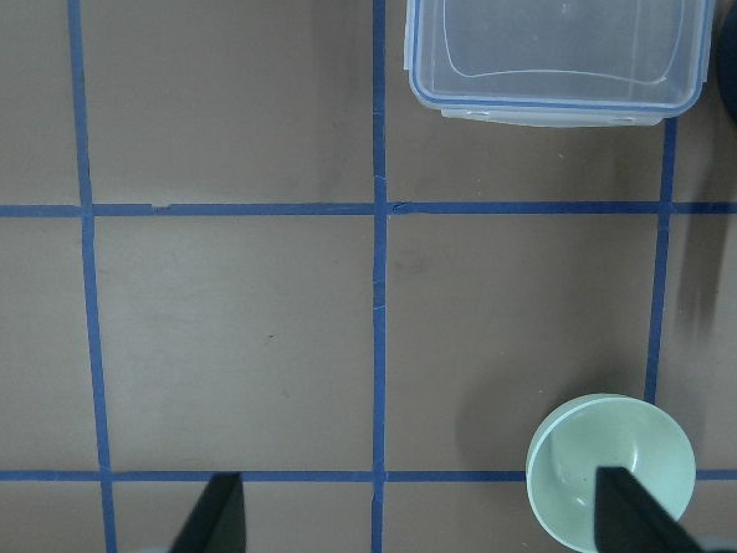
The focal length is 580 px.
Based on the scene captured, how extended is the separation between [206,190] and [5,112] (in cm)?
17.5

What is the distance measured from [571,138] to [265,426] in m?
0.36

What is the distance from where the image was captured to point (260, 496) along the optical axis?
52.1 centimetres

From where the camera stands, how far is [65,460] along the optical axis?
51.7 centimetres

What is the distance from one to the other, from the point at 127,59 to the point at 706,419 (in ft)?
1.90

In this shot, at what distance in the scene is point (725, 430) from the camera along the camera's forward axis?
50.8 centimetres

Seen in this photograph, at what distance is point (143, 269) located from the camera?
0.49 m

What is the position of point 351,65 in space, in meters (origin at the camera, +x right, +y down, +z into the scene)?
(-0.014, -0.169, 0.461)

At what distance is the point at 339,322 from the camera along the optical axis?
49.5cm

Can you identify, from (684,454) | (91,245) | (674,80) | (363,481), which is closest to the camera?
(674,80)

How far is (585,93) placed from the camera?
0.39m

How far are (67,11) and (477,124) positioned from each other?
0.34 meters

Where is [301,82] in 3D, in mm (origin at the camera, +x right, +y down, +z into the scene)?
(-54, -156, 463)

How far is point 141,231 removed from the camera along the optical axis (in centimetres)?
48.4

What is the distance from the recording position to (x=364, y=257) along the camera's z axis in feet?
1.59

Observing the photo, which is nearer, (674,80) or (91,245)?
(674,80)

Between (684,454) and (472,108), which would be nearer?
(472,108)

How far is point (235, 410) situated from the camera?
1.667 ft

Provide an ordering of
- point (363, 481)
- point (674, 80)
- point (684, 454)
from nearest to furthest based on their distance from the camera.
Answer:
point (674, 80) < point (684, 454) < point (363, 481)

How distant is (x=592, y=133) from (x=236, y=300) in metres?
0.33

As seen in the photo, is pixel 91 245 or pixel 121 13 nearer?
pixel 121 13

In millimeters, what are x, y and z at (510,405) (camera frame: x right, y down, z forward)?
(124, 113, 506)

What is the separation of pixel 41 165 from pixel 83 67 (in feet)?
0.29
